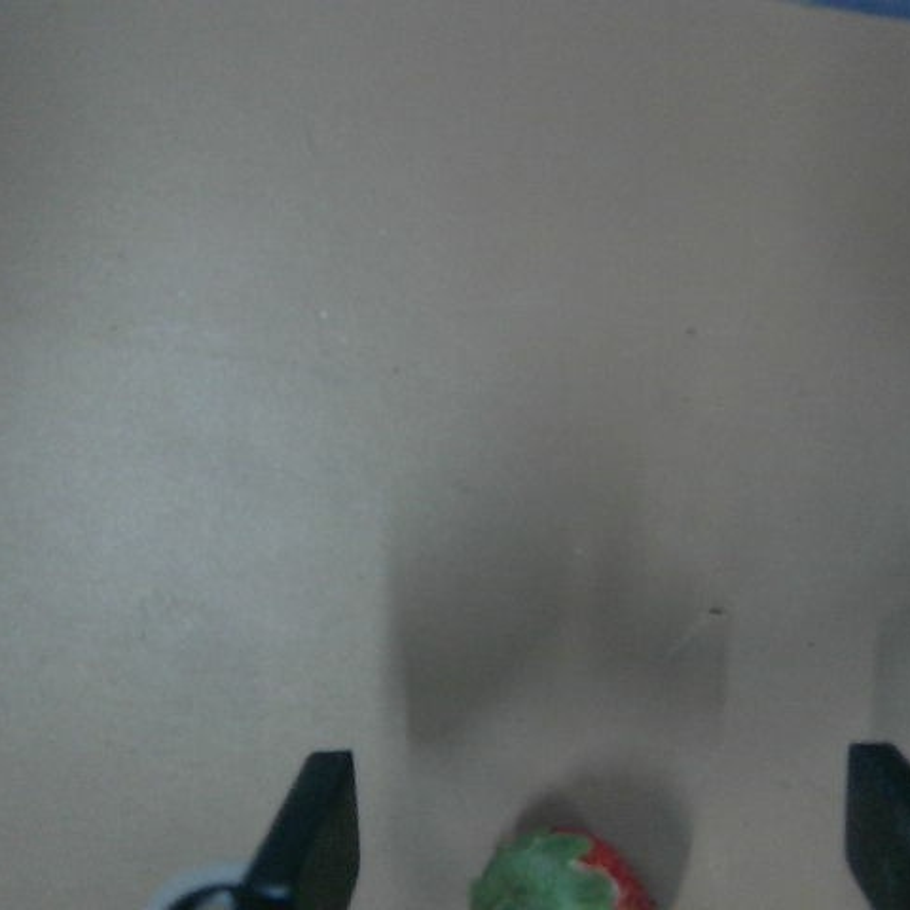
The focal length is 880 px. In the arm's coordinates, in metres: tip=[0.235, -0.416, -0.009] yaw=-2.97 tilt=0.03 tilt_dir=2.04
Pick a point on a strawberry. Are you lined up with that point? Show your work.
Strawberry: at (550, 871)
Where the gripper would land: (596, 774)
Offset right in the image ≈ -0.009 m
Offset up in the image ≈ -0.010 m
Image right, in the arm's axes = (cos(yaw), sin(yaw)) = (cos(-2.97), sin(-2.97)) = (-0.985, -0.171)
Image up, in the arm's axes = (-sin(yaw), cos(yaw)) = (0.171, -0.985)
Move = offset right × image right + offset up × image up = -0.009 × (-0.985, -0.171) + (-0.010) × (0.171, -0.985) = (0.007, 0.011) m
Goal = tip + move = (0.235, -0.416) + (0.007, 0.011) = (0.242, -0.405) m
Distance to move = √(0.007² + 0.011²) = 0.013 m
Lined up (within 0.02 m)? 0.013 < 0.02, so yes
